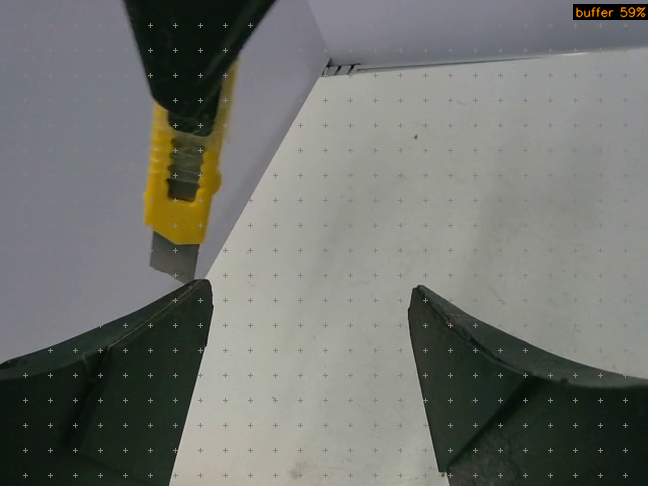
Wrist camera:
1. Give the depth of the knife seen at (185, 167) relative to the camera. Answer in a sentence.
I'd say 13.7 cm.
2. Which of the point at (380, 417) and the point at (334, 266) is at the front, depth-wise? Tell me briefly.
Should be the point at (380, 417).
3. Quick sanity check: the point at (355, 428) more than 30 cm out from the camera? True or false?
True.
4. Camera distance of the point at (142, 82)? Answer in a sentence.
I'd estimate 48.5 cm.
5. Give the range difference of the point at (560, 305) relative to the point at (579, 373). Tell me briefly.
by 31.5 cm
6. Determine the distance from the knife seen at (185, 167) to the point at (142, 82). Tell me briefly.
Best guess: 42.6 cm.
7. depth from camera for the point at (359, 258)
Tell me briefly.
Maybe 51.0 cm.
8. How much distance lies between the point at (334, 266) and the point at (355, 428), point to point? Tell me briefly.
approx 19.8 cm
